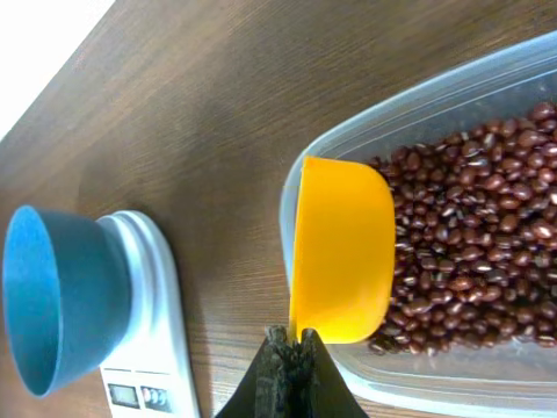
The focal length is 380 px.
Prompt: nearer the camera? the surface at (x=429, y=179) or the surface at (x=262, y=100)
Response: Going with the surface at (x=429, y=179).

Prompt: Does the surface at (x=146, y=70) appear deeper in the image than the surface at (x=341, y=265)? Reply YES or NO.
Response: YES.

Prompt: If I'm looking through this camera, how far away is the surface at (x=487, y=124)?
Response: Roughly 14.9cm from the viewpoint.

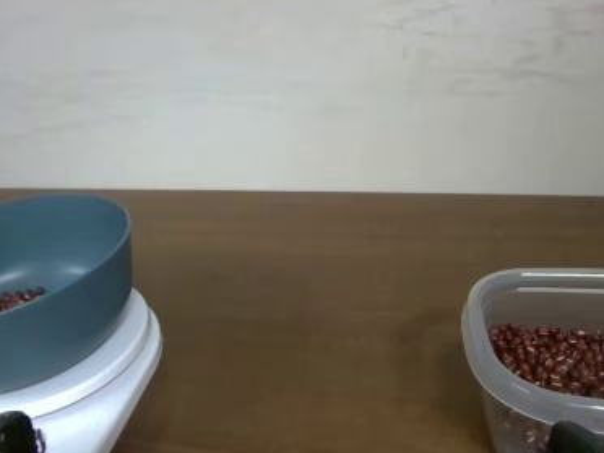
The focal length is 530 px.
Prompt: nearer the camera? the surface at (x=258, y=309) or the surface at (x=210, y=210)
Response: Going with the surface at (x=258, y=309).

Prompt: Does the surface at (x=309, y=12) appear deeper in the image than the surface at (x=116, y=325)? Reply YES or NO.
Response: YES.

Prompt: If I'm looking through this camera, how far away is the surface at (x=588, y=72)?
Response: Roughly 53.5cm from the viewpoint.

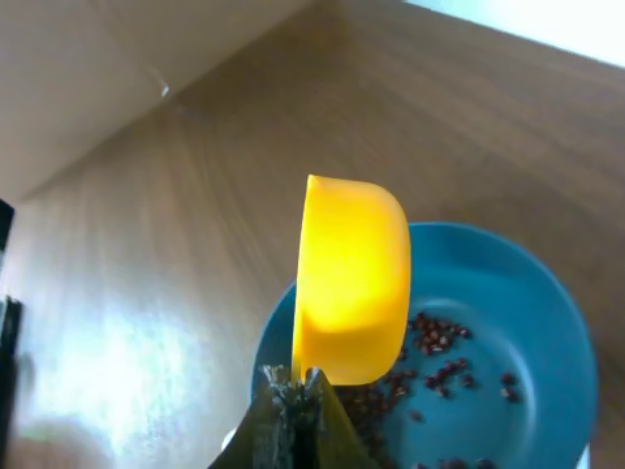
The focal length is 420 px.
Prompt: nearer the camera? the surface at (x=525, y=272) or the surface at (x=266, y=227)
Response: Going with the surface at (x=525, y=272).

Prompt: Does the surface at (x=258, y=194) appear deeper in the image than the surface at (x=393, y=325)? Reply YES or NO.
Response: YES.

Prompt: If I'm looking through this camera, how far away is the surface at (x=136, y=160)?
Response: Roughly 73.8cm from the viewpoint.

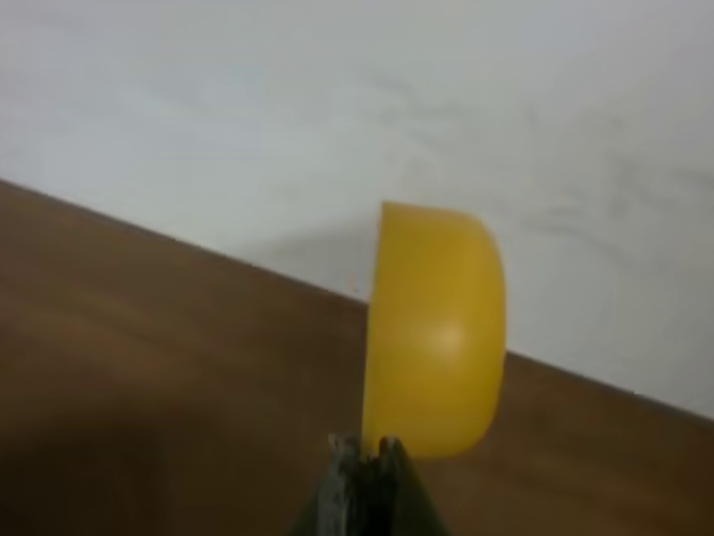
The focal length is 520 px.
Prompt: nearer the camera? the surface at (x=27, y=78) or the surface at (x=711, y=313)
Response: Going with the surface at (x=711, y=313).

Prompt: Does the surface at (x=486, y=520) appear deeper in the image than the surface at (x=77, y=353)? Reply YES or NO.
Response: NO.

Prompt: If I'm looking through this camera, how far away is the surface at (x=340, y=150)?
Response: Roughly 37.5cm from the viewpoint.

